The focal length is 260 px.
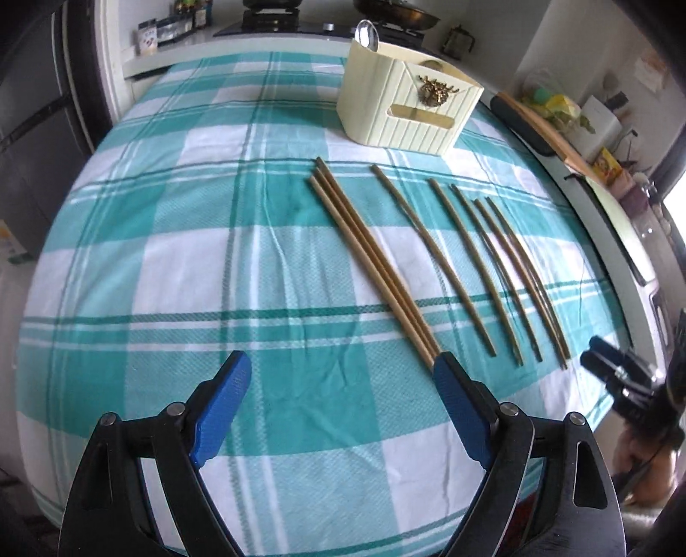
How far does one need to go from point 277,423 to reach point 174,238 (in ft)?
0.554

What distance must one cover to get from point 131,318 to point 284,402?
13.2 centimetres

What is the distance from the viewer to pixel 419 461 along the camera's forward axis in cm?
14.7

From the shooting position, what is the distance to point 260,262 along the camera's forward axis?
19.8 centimetres

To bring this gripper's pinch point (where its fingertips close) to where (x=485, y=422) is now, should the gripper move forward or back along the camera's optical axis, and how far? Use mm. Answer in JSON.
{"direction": "back", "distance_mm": 67}

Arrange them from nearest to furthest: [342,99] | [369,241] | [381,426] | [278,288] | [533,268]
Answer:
[381,426] < [278,288] < [369,241] < [533,268] < [342,99]

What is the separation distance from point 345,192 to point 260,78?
0.364 m

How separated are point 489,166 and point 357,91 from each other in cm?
25.2

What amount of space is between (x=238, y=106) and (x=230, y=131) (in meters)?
0.081

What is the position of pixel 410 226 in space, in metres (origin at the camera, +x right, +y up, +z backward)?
(0.068, 0.055, -0.246)

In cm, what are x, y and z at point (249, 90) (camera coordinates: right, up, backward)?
(-15.5, 32.8, -34.2)

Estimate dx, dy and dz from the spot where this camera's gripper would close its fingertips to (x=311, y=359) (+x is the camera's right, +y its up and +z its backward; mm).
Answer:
(-19, -16, -41)

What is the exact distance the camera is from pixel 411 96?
0.240m

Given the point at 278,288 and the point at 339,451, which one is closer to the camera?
the point at 339,451

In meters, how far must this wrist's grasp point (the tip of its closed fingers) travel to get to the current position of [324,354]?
0.047

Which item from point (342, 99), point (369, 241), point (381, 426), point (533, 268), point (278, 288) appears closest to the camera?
point (381, 426)

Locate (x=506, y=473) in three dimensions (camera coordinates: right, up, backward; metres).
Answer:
(0.041, -0.047, -0.043)

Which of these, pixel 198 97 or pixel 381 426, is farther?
pixel 198 97

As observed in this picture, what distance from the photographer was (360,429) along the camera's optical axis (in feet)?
0.503

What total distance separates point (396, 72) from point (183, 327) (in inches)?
12.23

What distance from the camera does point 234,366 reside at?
0.095 meters

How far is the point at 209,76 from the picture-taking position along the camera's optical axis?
369 mm

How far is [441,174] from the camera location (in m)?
0.309

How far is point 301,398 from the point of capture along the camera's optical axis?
15.7 centimetres

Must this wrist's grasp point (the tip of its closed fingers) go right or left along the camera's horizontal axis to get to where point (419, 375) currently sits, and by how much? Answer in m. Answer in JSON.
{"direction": "right", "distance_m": 0.058}

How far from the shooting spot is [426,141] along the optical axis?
0.303 metres
